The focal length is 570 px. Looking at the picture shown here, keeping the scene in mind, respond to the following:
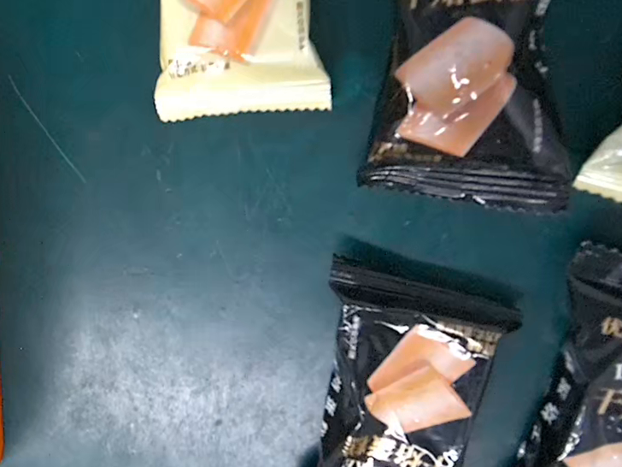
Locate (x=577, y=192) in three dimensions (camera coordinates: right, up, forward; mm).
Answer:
(70, 10, 191)

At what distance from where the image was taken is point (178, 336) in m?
0.208

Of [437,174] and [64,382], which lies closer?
[437,174]

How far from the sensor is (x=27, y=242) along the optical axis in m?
0.206

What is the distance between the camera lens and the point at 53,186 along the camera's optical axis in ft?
0.658

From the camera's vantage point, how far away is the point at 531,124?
169 mm

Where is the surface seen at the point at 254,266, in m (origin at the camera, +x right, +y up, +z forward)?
(-0.021, -0.011, 0.202)

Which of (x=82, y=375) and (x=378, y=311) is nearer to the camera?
(x=378, y=311)

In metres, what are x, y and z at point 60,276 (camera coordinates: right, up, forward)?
(-0.097, -0.016, 0.207)

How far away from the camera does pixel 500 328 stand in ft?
0.609

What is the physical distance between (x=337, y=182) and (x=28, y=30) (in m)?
0.120

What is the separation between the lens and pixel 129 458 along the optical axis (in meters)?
0.219

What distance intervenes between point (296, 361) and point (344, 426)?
1.00 inches

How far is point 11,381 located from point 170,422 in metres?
0.071

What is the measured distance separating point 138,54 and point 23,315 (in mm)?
107

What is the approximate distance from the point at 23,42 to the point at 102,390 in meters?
0.129

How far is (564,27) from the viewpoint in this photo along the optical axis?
0.185 meters

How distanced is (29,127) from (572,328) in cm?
18.5

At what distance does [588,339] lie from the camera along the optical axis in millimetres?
182

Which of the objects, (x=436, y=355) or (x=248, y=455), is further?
(x=248, y=455)

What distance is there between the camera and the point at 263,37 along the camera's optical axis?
175mm
